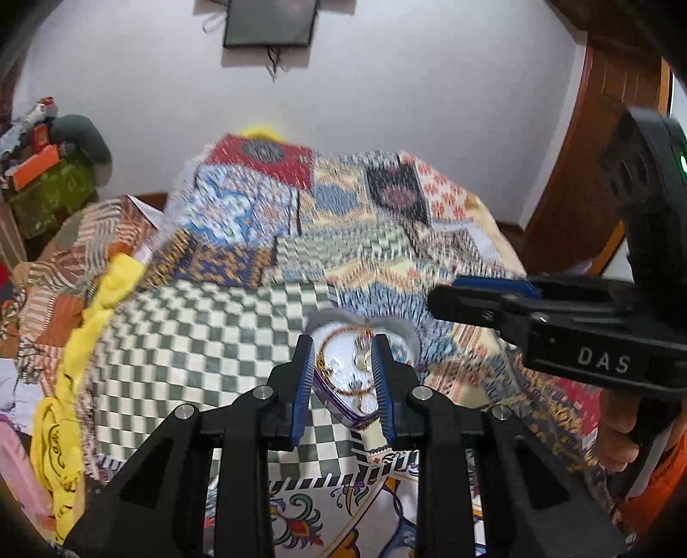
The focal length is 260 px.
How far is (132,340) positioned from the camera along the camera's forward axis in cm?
17.5

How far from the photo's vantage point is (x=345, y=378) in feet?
0.646

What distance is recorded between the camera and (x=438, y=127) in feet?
4.129

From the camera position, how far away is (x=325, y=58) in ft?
2.985

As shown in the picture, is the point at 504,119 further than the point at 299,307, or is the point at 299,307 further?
the point at 504,119

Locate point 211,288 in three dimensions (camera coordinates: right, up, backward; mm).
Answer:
(-133, -12, -242)

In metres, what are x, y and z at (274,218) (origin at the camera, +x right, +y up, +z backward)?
(-0.121, 0.102, -0.443)

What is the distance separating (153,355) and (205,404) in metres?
0.061

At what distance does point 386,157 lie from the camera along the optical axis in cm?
67.7

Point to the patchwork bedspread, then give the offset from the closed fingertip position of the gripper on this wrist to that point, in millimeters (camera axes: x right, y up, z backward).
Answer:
[344, 223], offset (1, 131, -343)

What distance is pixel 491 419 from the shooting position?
0.211 ft

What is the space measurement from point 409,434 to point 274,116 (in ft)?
4.427

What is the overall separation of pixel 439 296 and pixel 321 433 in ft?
0.450

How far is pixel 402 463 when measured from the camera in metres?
0.149

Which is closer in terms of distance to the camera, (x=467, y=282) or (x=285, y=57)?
(x=467, y=282)

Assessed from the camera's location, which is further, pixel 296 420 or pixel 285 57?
pixel 285 57

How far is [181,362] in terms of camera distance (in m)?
0.177

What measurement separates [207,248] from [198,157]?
308 millimetres
